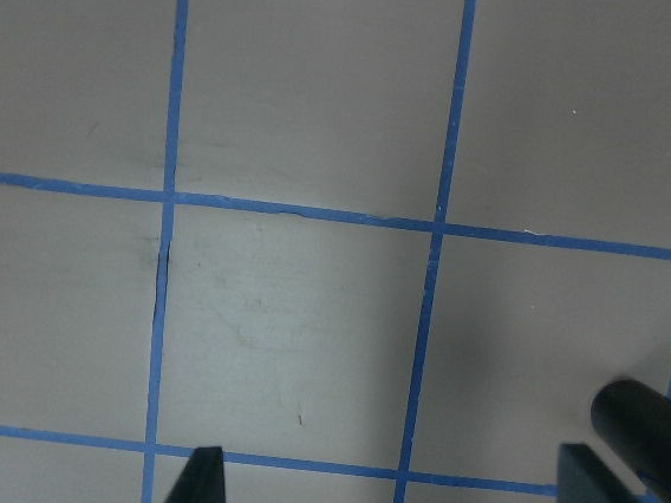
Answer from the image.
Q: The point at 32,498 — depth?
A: The point at 32,498 sits about 0.525 m away.
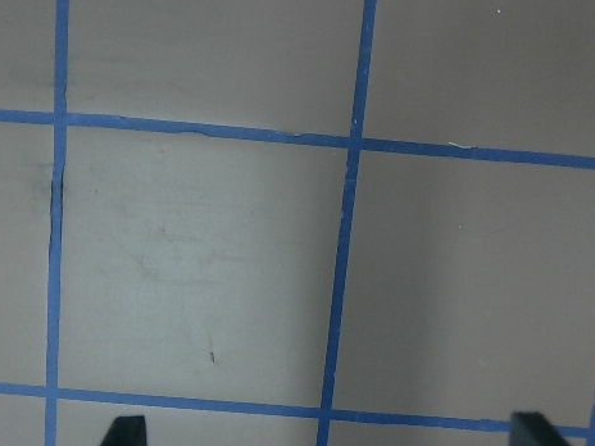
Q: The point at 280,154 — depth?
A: The point at 280,154 sits about 0.484 m away.
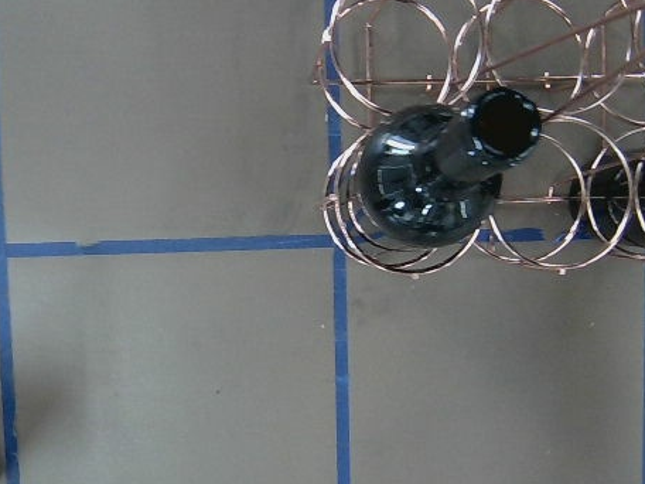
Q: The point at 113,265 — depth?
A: The point at 113,265 sits about 0.465 m away.
